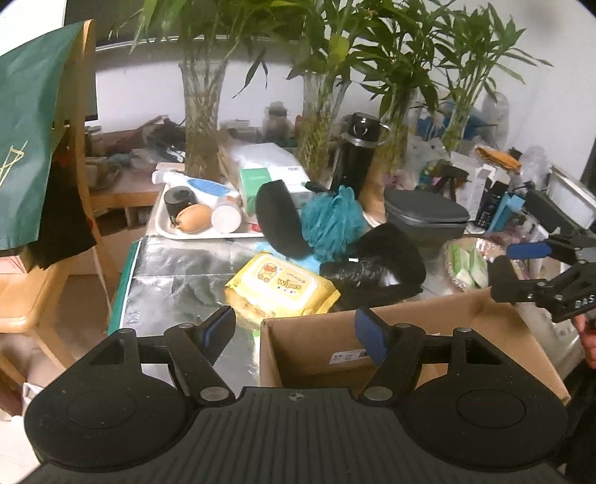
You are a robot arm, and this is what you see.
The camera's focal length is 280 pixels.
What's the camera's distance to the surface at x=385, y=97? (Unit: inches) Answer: 24.3 inches
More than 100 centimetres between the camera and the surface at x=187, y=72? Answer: No
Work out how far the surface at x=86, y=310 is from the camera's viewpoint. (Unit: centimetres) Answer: 75.7 centimetres
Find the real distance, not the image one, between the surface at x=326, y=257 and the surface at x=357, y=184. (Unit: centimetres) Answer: 16.4 centimetres
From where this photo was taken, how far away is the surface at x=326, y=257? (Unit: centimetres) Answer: 43.3 centimetres
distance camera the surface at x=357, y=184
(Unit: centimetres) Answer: 50.2 centimetres
